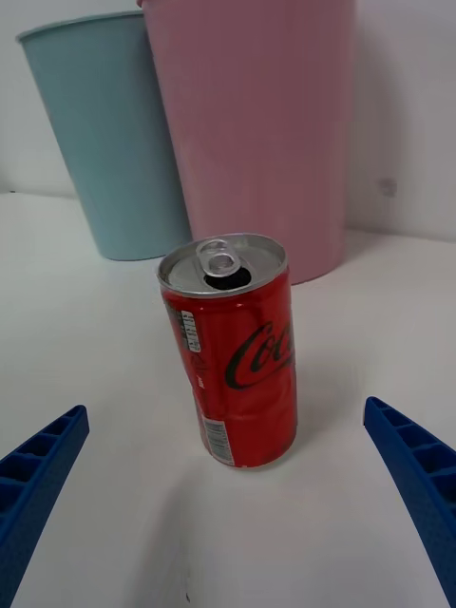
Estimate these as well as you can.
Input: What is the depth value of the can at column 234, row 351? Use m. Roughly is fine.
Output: 0.14 meters
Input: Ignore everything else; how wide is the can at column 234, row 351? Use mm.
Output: 48 millimeters
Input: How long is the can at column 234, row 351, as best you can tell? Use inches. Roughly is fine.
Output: 4 inches
